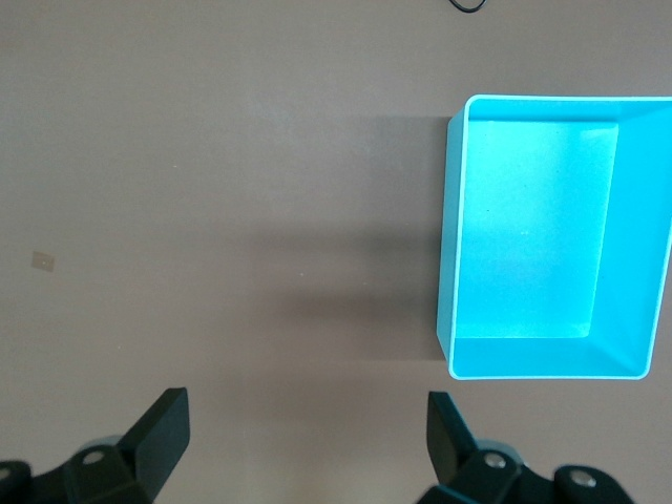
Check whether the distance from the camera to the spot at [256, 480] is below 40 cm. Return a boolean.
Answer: false
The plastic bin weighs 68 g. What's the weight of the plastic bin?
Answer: The plastic bin weighs 68 g.
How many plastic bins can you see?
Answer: There is one plastic bin.
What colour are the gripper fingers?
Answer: The gripper fingers are black.
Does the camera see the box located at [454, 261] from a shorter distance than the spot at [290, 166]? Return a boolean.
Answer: true
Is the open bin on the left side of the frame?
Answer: No, it's on the right.
